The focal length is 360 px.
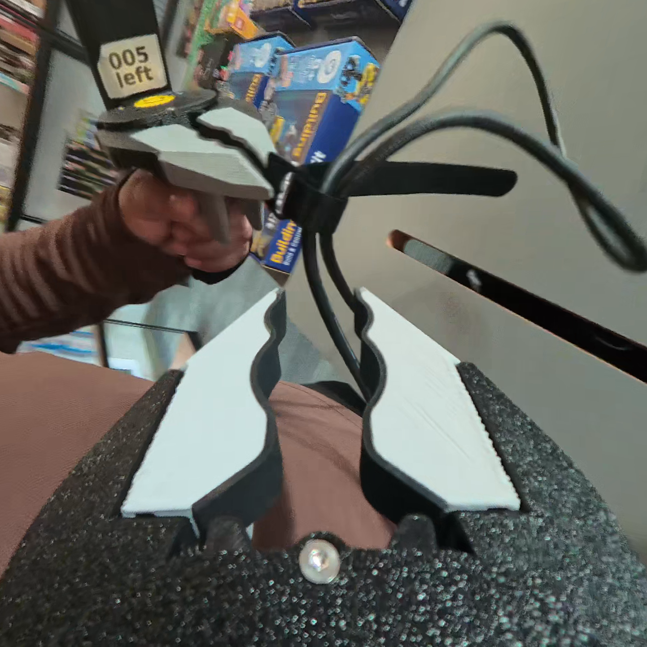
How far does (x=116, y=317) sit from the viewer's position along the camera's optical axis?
3.154 meters

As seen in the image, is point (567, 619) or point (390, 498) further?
point (390, 498)

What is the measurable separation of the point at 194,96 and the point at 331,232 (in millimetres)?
157

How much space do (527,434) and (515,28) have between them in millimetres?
405

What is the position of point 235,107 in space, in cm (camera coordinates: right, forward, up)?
(-5.6, 23.3, 13.7)

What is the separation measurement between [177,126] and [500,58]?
315mm

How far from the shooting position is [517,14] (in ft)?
1.116

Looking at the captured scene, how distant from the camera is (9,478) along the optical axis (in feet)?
0.584

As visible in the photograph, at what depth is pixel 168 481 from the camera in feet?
0.216

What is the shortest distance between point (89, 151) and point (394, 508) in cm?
292.6

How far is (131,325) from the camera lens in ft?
9.819

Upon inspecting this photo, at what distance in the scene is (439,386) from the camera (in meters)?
0.089

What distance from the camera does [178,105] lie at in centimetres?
22.2

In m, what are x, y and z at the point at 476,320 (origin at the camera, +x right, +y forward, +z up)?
(0.135, 0.318, 0.002)

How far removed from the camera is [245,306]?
222.4 centimetres

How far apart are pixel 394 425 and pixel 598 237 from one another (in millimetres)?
265

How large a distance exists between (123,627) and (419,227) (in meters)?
0.389

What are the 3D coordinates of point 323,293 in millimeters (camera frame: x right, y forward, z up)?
(0, 188, 15)

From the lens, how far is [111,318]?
3024 millimetres
